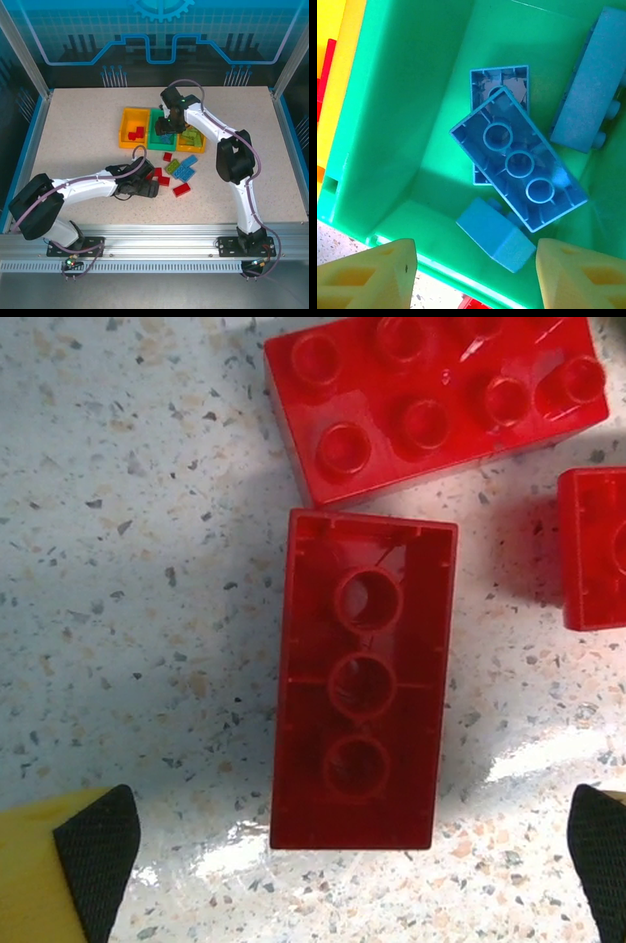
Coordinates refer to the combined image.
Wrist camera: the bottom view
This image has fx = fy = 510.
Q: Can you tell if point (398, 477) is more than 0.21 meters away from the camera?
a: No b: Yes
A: a
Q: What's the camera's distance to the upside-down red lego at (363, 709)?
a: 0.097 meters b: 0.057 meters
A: a
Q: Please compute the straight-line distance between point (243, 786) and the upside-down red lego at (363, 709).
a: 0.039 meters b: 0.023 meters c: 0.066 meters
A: a
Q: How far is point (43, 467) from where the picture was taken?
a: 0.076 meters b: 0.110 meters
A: b
